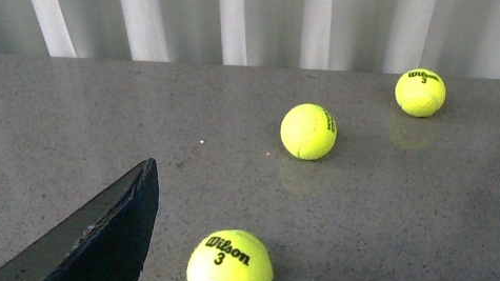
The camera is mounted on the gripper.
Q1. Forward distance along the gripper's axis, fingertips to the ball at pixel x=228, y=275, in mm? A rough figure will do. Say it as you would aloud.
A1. one hundred twenty-three millimetres

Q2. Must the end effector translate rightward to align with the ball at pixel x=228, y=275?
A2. no

